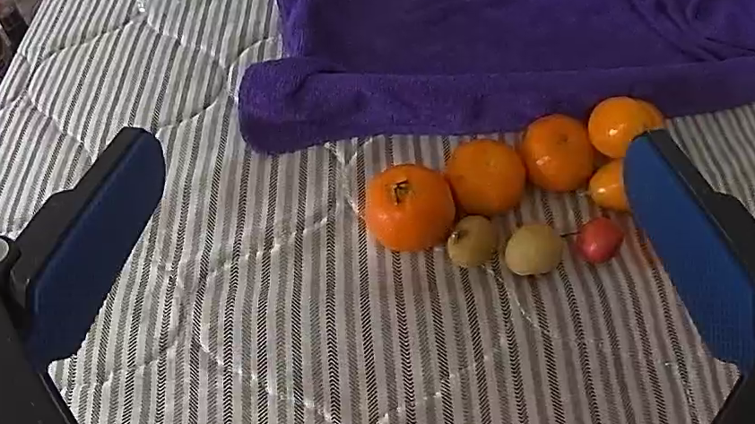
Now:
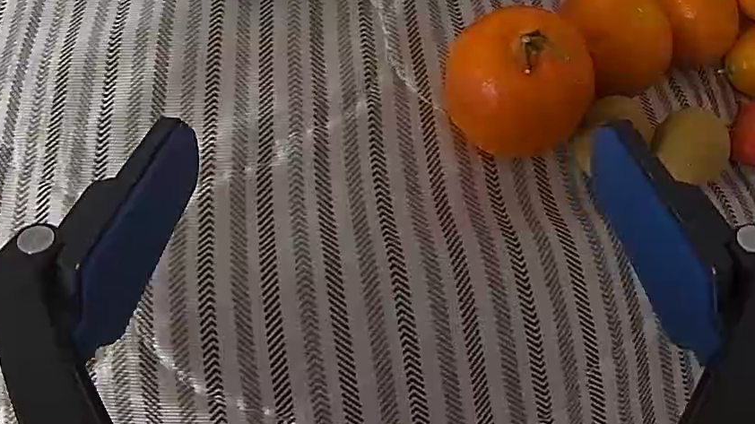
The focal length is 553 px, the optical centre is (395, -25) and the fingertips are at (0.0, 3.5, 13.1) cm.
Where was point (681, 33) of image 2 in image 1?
[537, 171]
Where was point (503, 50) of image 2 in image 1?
[386, 192]
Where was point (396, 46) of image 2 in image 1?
[349, 185]
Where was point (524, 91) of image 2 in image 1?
[397, 216]
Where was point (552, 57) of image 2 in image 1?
[412, 197]
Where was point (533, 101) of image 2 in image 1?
[402, 222]
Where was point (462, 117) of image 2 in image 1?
[370, 229]
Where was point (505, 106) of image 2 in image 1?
[387, 224]
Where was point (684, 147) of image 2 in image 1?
[517, 251]
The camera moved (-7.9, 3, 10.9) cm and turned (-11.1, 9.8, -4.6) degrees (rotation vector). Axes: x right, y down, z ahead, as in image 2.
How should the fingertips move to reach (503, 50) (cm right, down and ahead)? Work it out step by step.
In image 1: (386, 192)
Lens distortion: small
With the camera's turn undone = (386, 192) rotated by (11.1, -9.8, 4.6) degrees = (280, 74)
Disparity in x = 280 - 503 = -223 px
Pixels from centre = 280 - 395 = -115 px
Depth = (focal length · move right - pixels from centre · move ahead) / disparity = (553 · (-7.9) - (-115) · 10.9) / (-223) = (-4368.7 - (-1253.5)) / (-223) = -3115.2 / (-223) = 14.0 cm
Right of the camera = (x - centre x) · depth / focal length = (503 - 395) · 14.0 / 553 = 2.7 cm
Down from the camera = (y - centre y) · depth / focal length = (50 - (-25)) · 14.0 / 553 = 1.9 cm
From the fingertips = (right, down, depth) - fingertips = (2.7, 1.9, 14.0) - (0.0, 3.5, 13.1) = (2.7, -1.6, 0.9) cm
Between the fingers? maybe
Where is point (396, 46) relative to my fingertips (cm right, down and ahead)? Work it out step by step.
In image 1: (349, 185)
Lens distortion: small
With the camera's turn undone = (349, 185) rotated by (11.1, -9.8, 4.6) degrees = (244, 66)
Disparity in x = 244 - 396 = -152 px
Pixels from centre = 244 - 395 = -151 px
Depth = (focal length · move right - pixels from centre · move ahead) / disparity = (553 · (-7.9) - (-151) · 10.9) / (-152) = (-4368.7 - (-1645.9)) / (-152) = -2722.8 / (-152) = 17.9 cm
Right of the camera = (x - centre x) · depth / focal length = (396 - 395) · 17.9 / 553 = 0.0 cm
Down from the camera = (y - centre y) · depth / focal length = (46 - (-25)) · 17.9 / 553 = 2.3 cm
From the fingertips = (right, down, depth) - fingertips = (0.0, 2.3, 17.9) - (0.0, 3.5, 13.1) = (0.0, -1.2, 4.8) cm
Between the fingers? no
